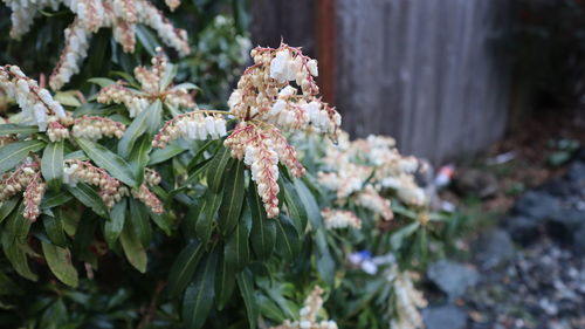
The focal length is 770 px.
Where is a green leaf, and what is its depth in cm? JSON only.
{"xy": [261, 226], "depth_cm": 63.0}
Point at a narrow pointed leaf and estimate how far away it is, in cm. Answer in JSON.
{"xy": [200, 294], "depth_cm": 67.8}
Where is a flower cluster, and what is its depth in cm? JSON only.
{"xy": [276, 116], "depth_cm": 59.6}
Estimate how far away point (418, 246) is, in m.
0.880
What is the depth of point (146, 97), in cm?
67.6
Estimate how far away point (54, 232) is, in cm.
61.1
